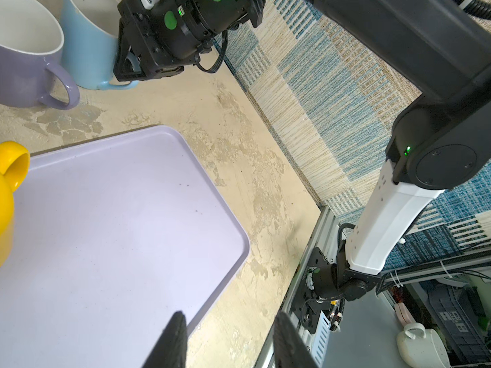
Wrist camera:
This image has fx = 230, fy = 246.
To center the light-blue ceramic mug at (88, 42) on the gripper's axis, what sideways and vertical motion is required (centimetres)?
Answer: 18.1 cm to the left, then 12.0 cm up
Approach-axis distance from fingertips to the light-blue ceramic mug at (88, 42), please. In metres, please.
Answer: Roughly 0.270 m
